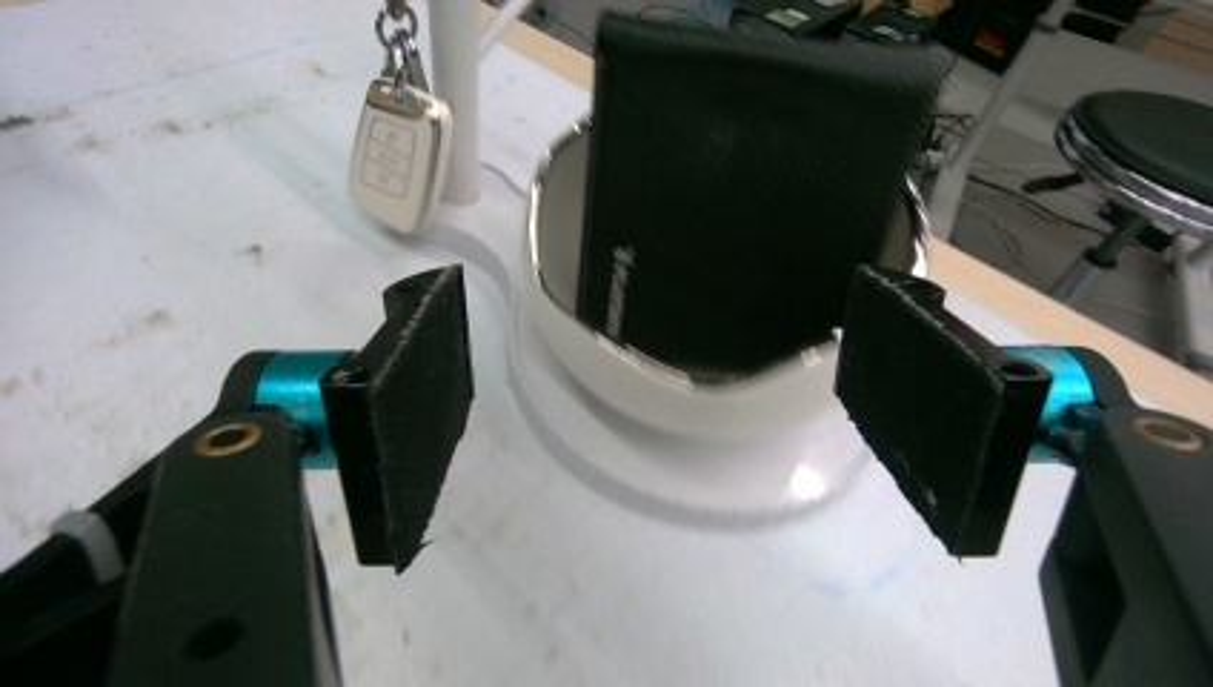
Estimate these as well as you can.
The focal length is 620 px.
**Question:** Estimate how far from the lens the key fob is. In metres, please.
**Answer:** Its depth is about 0.261 metres.

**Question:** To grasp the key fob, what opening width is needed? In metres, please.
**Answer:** Maybe 0.039 metres.

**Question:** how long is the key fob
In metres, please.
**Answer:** I'd guess 0.059 metres.

